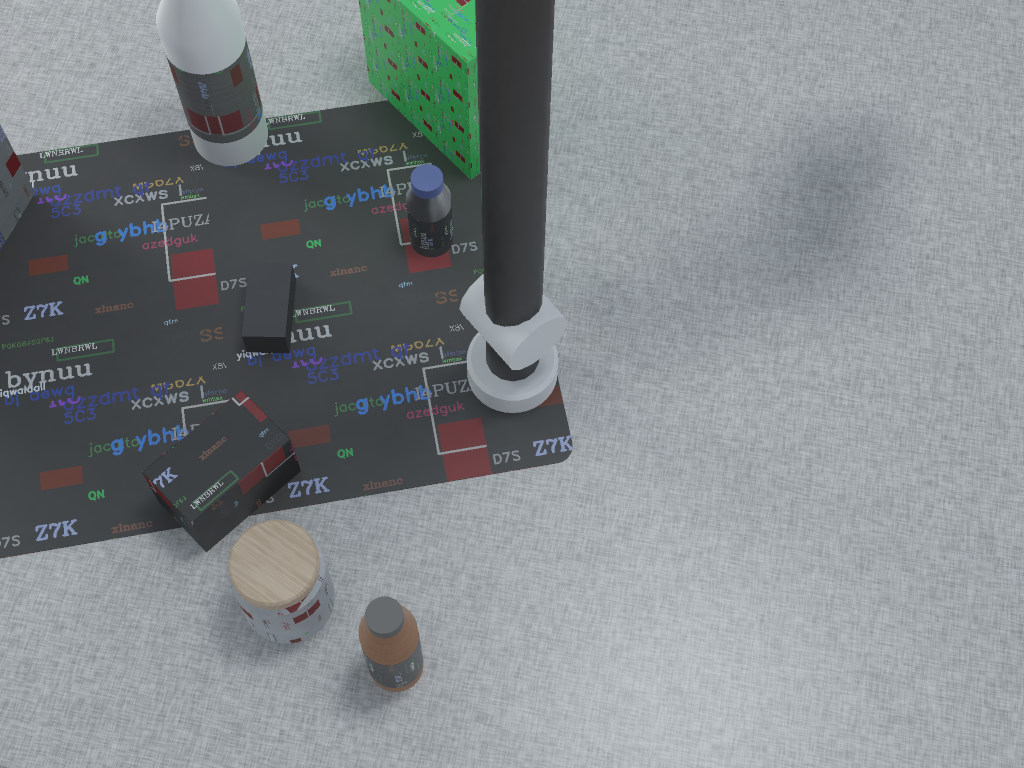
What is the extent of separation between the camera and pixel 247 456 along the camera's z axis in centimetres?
129.3

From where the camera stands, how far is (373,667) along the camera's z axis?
48.20 inches

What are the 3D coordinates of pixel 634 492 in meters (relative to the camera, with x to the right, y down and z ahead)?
(0.112, 0.099, 1.362)

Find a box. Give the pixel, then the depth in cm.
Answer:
(428, 69), 141.3 cm

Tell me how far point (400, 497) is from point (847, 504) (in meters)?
0.41

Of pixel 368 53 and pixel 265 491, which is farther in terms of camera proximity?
pixel 368 53

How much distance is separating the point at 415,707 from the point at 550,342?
0.34 m

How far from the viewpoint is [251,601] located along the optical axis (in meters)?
1.21

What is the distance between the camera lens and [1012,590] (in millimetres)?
1324

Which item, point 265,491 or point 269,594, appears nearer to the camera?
point 269,594

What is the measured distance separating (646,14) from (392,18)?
0.33 m

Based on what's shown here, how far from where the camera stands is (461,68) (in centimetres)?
135.2

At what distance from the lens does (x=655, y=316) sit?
1.44 metres

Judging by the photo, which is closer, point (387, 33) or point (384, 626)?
point (384, 626)

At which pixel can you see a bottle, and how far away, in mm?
(391, 645), 1175 mm

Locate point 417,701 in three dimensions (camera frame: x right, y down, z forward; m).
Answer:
(-0.081, 0.272, 1.277)

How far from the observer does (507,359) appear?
1.28 meters

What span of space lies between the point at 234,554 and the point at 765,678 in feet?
1.53

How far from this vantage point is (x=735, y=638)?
1.30 metres
